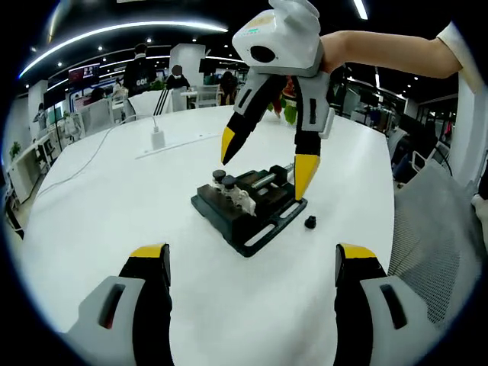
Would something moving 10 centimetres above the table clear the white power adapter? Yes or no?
Yes
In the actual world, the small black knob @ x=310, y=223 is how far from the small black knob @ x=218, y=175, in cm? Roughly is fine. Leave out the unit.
15
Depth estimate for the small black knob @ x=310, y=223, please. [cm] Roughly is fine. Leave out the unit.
22
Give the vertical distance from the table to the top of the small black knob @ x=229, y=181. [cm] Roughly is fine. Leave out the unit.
7
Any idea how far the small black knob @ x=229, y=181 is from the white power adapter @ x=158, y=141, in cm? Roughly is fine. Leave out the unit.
33
